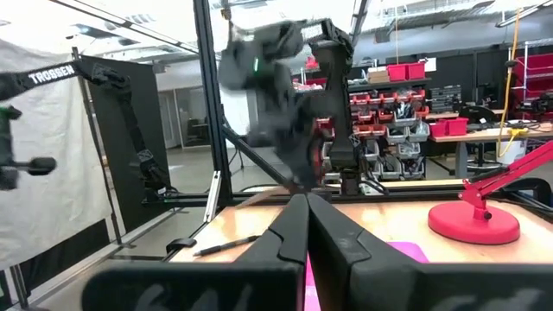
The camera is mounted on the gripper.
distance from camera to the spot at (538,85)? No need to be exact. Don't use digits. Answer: three hundred seventy-three centimetres
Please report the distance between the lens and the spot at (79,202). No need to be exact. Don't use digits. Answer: two hundred forty-one centimetres
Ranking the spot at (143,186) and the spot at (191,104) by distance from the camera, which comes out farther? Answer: the spot at (191,104)
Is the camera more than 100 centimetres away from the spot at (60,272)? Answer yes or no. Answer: yes
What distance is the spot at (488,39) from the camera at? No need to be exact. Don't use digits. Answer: four hundred sixty-two centimetres
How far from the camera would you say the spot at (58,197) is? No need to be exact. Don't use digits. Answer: two hundred twenty-three centimetres
